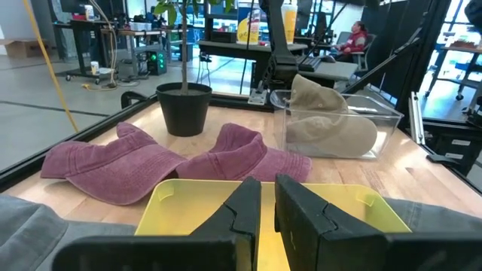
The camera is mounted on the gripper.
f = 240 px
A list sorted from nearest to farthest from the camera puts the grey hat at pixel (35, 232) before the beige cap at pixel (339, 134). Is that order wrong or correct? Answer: Correct
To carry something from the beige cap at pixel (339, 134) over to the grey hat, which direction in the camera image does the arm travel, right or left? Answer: Left
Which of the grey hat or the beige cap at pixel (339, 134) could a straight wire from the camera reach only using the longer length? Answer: The beige cap
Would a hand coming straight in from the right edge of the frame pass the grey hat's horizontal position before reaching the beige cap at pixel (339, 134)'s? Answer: No
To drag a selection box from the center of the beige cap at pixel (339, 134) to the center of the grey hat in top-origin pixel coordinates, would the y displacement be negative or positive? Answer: Positive
